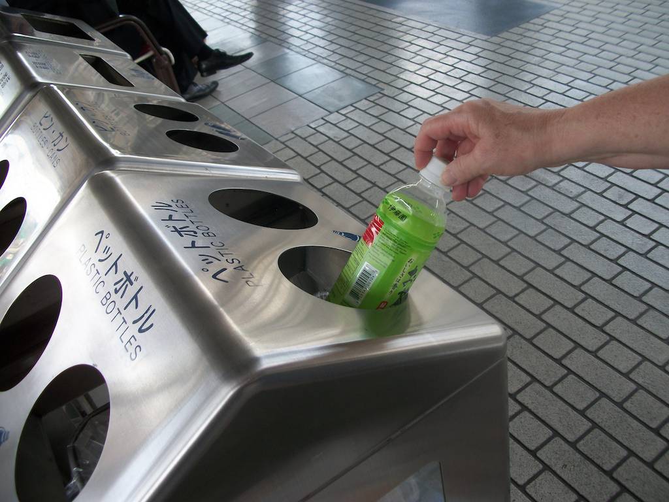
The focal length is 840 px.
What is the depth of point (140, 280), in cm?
91.5
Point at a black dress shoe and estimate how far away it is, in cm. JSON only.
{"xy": [221, 61], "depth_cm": 322.3}
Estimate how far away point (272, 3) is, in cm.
406.7
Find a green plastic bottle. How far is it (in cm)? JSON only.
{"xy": [395, 244], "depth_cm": 89.6}
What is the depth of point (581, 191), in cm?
225.8
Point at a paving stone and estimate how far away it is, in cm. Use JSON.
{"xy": [554, 412], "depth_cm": 164.9}
